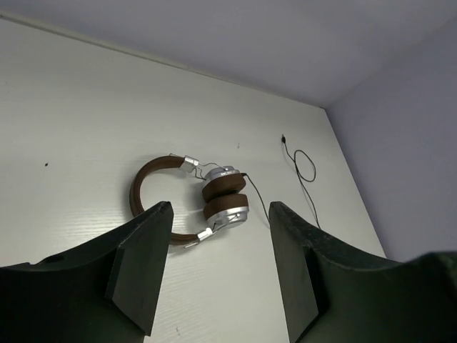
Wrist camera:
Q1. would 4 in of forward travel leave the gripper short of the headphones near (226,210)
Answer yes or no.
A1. yes

